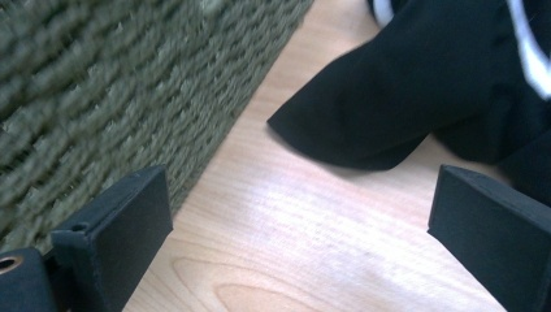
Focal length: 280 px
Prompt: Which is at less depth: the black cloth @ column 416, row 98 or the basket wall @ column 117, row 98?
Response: basket wall

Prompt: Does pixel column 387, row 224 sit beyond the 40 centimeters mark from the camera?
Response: no

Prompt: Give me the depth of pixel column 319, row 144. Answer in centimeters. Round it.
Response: 16

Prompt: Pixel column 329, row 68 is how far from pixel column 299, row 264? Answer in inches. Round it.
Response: 4

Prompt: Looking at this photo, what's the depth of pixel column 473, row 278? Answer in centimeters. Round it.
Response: 13

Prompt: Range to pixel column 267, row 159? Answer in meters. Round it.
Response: 0.17

